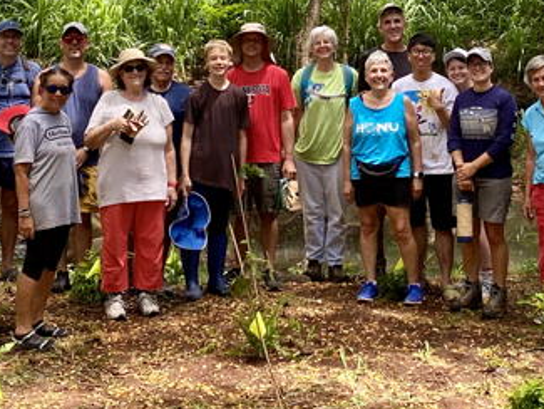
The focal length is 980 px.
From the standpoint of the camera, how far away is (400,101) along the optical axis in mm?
6174

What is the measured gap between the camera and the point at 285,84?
668 cm

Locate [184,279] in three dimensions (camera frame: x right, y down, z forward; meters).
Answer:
(-0.60, 0.51, 6.82)

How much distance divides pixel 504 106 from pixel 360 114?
932 mm

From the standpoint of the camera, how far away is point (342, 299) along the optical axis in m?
6.43

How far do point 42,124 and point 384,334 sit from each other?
2205mm

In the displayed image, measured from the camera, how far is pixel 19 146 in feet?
17.5

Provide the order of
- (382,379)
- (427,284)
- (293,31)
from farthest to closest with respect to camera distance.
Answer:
(293,31) > (427,284) > (382,379)

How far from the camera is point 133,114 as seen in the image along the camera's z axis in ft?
18.8

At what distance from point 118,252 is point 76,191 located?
604 millimetres

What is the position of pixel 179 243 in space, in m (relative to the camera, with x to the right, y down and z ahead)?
(-0.58, 0.25, 6.24)

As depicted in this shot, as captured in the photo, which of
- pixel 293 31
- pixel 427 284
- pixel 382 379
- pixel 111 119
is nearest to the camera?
pixel 382 379

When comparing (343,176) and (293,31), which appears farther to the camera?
(293,31)

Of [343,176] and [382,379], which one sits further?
[343,176]

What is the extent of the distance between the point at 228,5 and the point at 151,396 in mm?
10016

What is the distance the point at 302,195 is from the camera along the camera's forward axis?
7031 mm

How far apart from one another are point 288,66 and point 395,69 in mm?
6838

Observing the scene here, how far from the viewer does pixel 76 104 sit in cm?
637

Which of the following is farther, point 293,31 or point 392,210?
point 293,31

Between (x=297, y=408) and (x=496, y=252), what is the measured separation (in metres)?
2.11

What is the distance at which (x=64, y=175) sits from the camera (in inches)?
211

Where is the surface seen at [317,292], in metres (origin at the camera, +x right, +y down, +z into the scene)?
(0.31, 0.59, 6.65)

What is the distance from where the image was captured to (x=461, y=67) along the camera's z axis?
20.3 feet
